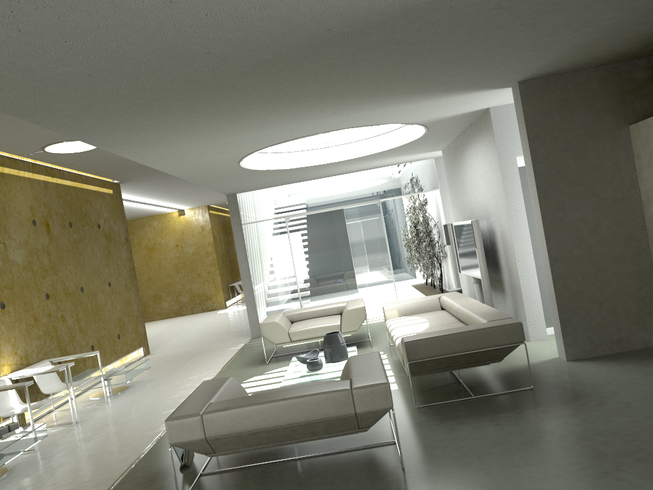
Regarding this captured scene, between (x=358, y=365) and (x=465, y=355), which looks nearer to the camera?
(x=358, y=365)

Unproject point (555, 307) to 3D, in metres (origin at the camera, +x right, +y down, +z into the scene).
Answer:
(2.20, 0.60, 5.42)

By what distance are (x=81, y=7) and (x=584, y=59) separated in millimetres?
4216

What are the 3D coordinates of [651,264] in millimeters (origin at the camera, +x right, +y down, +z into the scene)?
(3075, 184, 5353)

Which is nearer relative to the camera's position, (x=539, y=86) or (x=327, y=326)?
(x=539, y=86)

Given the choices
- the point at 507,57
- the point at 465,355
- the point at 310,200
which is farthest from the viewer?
the point at 310,200

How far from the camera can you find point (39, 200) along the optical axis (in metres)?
7.81

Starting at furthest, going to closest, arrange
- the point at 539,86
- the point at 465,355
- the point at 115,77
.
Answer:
the point at 539,86 > the point at 465,355 > the point at 115,77

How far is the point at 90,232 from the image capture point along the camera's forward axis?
9.21 m

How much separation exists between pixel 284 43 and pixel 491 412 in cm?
309

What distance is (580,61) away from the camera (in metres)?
5.01

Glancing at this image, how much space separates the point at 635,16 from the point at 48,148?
669cm

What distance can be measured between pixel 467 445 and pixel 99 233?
761 cm

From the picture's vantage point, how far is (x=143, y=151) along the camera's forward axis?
552cm

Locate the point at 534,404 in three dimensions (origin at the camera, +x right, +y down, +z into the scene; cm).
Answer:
(161, 123, 438)

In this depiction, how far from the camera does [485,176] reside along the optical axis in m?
7.09

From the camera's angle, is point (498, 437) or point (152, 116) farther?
point (152, 116)

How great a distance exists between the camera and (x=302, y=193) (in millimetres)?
10478

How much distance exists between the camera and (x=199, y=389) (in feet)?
14.2

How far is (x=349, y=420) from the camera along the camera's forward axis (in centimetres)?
366

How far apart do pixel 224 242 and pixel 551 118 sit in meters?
15.1

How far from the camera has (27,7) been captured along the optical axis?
236cm

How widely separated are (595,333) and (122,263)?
7965mm
